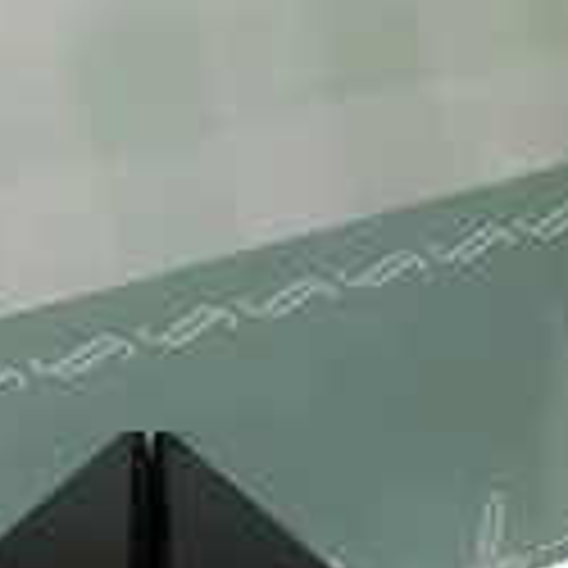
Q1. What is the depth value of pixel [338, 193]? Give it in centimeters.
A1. 36.2

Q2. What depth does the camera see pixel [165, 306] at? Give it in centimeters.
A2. 34.0

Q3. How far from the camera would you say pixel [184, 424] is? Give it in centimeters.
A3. 34.3

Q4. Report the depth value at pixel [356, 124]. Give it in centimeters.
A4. 36.4

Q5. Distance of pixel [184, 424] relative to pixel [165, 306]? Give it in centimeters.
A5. 3.8

